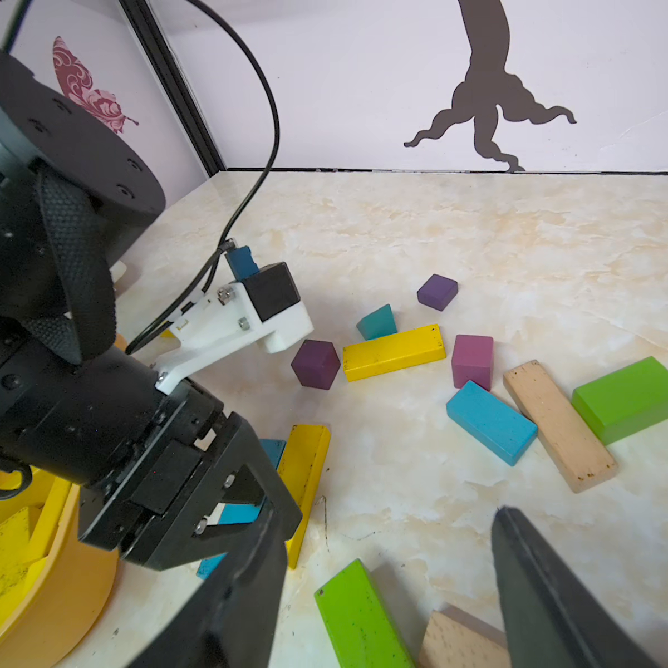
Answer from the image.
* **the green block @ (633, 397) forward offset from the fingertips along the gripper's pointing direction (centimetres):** 13.6
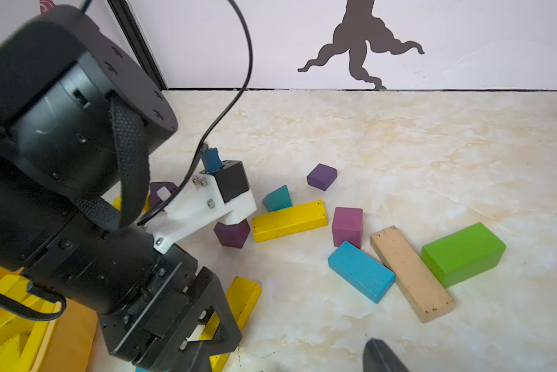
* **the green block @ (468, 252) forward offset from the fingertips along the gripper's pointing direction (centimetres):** 13.5
